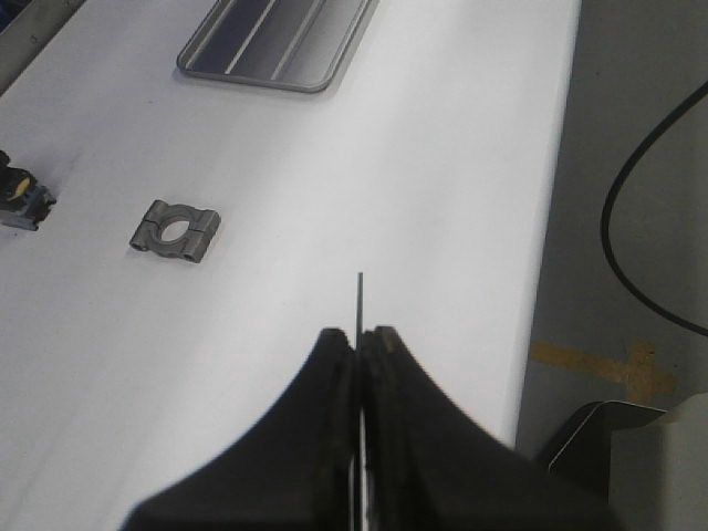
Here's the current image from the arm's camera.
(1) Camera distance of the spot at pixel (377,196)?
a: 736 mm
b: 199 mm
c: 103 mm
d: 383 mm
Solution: d
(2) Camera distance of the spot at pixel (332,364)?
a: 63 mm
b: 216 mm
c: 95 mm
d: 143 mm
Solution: c
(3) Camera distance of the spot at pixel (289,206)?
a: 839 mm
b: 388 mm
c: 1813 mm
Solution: b
